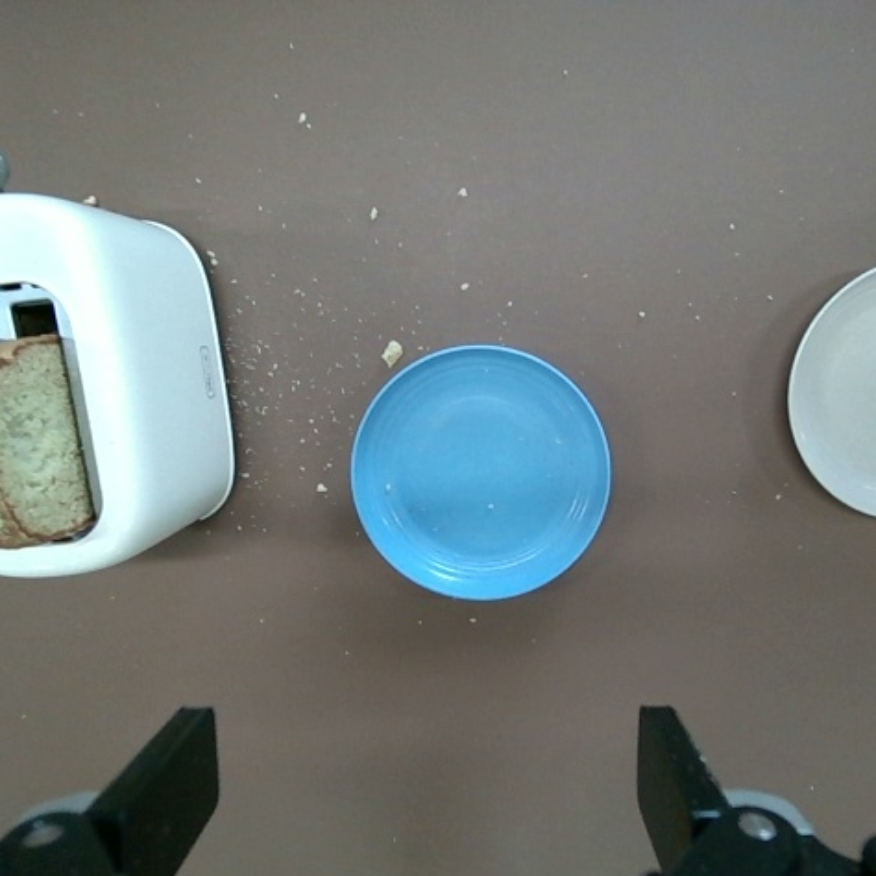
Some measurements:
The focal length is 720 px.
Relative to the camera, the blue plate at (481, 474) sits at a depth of 57 cm.
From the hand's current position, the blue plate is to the right.
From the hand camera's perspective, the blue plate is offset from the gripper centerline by 1 cm up.
